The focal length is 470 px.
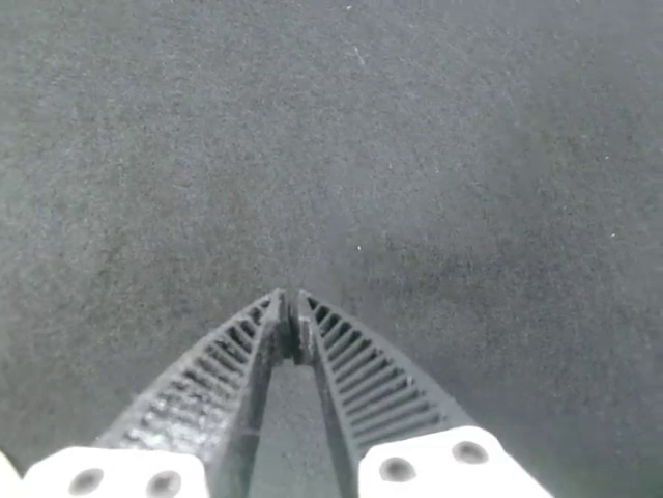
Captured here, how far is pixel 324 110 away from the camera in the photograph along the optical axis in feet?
0.618

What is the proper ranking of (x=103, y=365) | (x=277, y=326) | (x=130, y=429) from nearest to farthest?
1. (x=130, y=429)
2. (x=277, y=326)
3. (x=103, y=365)

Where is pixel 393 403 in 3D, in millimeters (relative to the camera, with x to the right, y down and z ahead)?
(13, 32, 93)

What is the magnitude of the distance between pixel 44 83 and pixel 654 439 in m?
0.264

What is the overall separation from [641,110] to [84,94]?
0.724 feet

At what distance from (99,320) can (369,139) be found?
121 millimetres

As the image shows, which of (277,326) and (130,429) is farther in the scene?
(277,326)

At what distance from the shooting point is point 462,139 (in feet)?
0.599

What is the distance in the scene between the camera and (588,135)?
0.592ft

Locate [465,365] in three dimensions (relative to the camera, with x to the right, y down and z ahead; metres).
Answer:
(0.048, 0.043, 0.163)

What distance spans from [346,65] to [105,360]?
14.5 cm

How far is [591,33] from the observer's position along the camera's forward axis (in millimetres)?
190

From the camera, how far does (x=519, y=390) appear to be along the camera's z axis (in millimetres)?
161

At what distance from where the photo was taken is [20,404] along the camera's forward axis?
16.3cm

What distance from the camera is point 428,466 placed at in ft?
0.253

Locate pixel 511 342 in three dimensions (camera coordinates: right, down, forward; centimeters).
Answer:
(6.4, 3.5, 16.4)

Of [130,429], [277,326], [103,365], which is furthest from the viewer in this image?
[103,365]

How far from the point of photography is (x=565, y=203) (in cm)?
17.4

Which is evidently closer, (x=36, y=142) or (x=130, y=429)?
(x=130, y=429)

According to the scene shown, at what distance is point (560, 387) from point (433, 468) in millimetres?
105

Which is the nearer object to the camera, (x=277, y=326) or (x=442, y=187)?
(x=277, y=326)

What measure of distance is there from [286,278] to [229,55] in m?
0.097

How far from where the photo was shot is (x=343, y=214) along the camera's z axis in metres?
0.177
